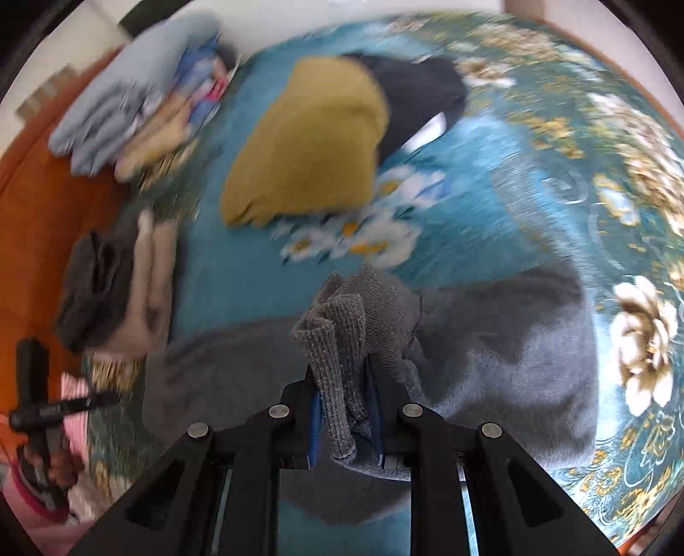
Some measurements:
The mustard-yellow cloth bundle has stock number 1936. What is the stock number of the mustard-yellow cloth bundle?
1936
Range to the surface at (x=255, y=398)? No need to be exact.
25 cm
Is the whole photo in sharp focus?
No, the picture is somewhat soft, and the left side looks blurrier than the right.
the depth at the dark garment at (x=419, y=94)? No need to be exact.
29 cm
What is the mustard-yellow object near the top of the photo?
A folded or bundled piece of cloth
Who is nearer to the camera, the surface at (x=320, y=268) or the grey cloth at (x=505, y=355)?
The grey cloth at (x=505, y=355)
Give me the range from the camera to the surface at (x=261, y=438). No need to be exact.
6 cm
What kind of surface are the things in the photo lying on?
A blue-green floral fabric, like a bedspread
